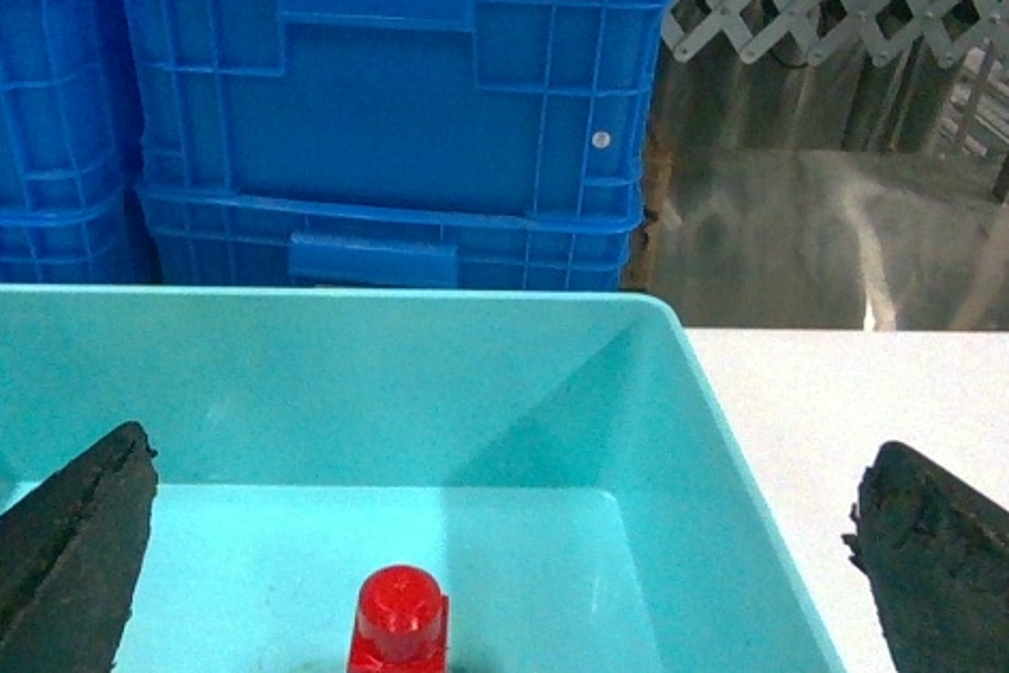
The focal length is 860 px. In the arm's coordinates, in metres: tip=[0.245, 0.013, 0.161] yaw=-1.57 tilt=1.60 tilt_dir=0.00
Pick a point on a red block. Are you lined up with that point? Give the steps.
Red block: at (398, 659)
Going straight down, the gripper lands: below the image
Error right in the image ≈ -0.016 m
Error up in the image ≈ 0.094 m
Image right, in the arm's axes = (cos(yaw), sin(yaw)) = (cos(-1.57), sin(-1.57)) = (0.001, -1.000)
Image up, in the arm's axes = (-sin(yaw), cos(yaw)) = (1.000, 0.001)
Move = error right × image right + error up × image up = -0.016 × (0.001, -1.000) + 0.094 × (1.000, 0.001) = (0.094, 0.016) m
Goal = tip + move = (0.245, 0.013) + (0.094, 0.016) = (0.339, 0.029) m
Distance to move = √(0.094² + 0.016²) = 0.095 m
Lined up (within 0.02 m)? 0.095 ≥ 0.02, so no
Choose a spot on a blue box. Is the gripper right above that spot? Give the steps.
Blue box: at (672, 377)
Going straight down, the gripper lands: below the image
Error right in the image ≈ 0.082 m
Error up in the image ≈ 0.184 m
Image right, in the arm's axes = (cos(yaw), sin(yaw)) = (cos(-1.57), sin(-1.57)) = (0.001, -1.000)
Image up, in the arm's axes = (-sin(yaw), cos(yaw)) = (1.000, 0.001)
Move = error right × image right + error up × image up = 0.082 × (0.001, -1.000) + 0.184 × (1.000, 0.001) = (0.184, -0.082) m
Goal = tip + move = (0.245, 0.013) + (0.184, -0.082) = (0.429, -0.069) m
Distance to move = √(0.184² + (-0.082)²) = 0.201 m
Lined up (within 0.02 m)? 0.201 ≥ 0.02, so no
